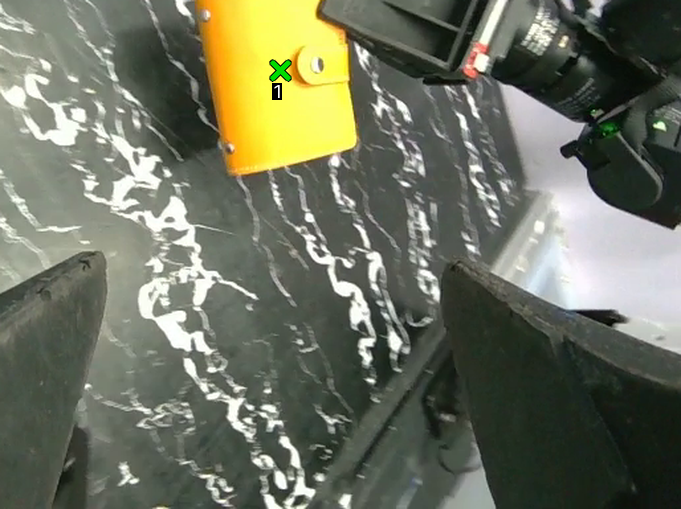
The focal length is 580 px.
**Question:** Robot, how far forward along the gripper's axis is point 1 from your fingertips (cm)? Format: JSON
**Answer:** {"answer_cm": 17.1}

